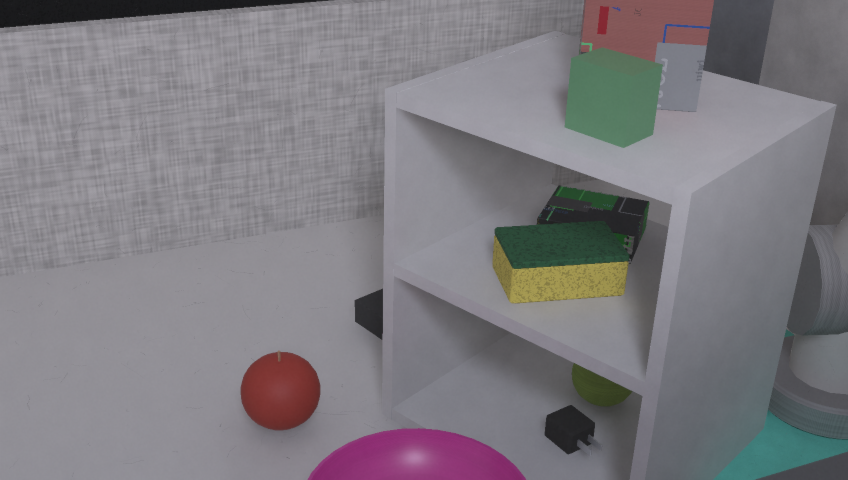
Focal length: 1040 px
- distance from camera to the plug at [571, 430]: 36 inches.
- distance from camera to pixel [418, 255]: 36 inches.
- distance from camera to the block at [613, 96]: 29 inches.
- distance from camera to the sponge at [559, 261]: 33 inches.
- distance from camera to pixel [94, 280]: 47 inches.
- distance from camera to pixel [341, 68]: 50 inches.
